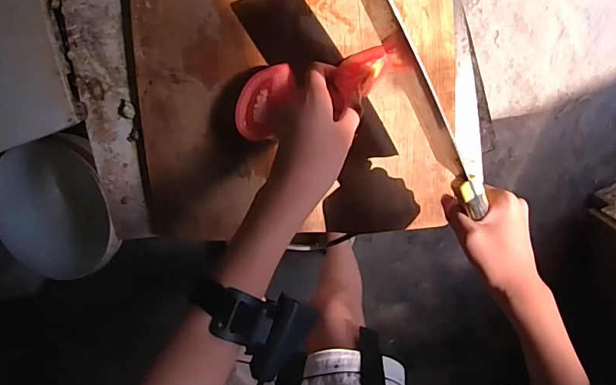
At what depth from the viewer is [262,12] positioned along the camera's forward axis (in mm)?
435

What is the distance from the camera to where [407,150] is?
0.496m

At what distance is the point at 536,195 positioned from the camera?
1408 millimetres

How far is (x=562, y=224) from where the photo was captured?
1439mm

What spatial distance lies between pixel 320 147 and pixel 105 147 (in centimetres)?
26.9

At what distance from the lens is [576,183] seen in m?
1.416

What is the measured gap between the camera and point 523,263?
36.1cm

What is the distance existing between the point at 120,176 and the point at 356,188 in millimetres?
266

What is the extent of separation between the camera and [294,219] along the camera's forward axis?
36.0cm

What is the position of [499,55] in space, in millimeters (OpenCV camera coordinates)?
(563, -376, 1246)

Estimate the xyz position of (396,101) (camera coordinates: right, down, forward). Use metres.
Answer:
(0.092, -0.092, 0.477)

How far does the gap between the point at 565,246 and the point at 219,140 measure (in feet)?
4.564

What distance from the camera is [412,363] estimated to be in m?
1.596

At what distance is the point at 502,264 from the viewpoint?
361mm

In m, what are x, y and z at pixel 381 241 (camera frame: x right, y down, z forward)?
(0.228, 0.156, 1.455)

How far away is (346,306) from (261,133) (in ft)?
1.476

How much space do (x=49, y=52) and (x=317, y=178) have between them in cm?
29.9

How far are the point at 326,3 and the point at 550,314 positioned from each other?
0.354 metres
